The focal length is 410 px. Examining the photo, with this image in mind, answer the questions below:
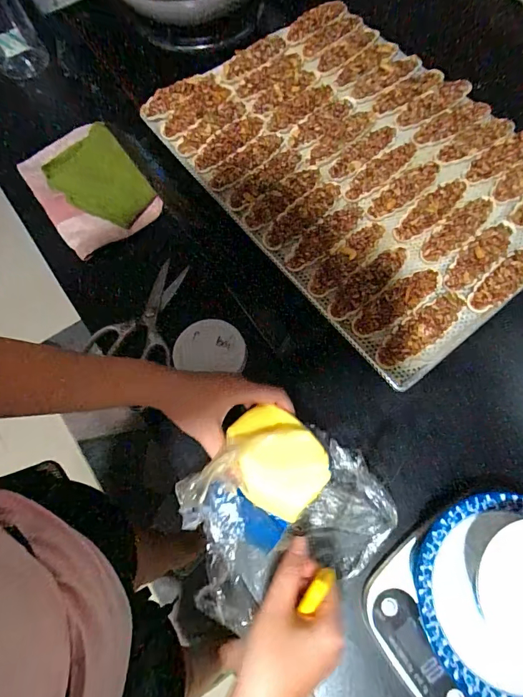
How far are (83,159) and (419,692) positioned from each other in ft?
2.608

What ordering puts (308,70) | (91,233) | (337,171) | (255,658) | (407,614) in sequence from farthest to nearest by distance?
(91,233)
(308,70)
(337,171)
(407,614)
(255,658)

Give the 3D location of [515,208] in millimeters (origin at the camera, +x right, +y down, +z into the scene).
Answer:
(271, -151, 411)

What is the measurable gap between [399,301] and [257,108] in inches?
11.84

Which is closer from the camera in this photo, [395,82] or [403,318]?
[403,318]

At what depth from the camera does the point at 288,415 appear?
0.405 metres

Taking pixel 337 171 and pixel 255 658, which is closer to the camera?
pixel 255 658

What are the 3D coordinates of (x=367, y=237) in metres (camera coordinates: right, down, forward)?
(0.108, -0.114, 0.404)

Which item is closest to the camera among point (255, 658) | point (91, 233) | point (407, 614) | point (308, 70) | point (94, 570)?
point (255, 658)

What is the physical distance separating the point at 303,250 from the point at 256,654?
346 millimetres

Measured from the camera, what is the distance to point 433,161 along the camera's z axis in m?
0.432

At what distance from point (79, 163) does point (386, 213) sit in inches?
19.65

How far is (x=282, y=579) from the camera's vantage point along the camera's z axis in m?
0.338

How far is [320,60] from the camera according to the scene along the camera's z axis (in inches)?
20.08

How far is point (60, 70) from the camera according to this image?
2.724ft

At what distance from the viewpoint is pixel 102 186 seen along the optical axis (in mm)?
634

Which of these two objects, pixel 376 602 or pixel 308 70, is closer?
pixel 376 602

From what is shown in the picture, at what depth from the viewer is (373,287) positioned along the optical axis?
382mm

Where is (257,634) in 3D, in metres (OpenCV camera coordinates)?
(-0.002, 0.218, 0.316)

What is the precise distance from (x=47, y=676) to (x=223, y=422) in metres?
0.214

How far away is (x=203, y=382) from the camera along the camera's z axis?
0.422 m

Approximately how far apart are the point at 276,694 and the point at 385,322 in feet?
0.991

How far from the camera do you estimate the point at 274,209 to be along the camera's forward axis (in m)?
0.428
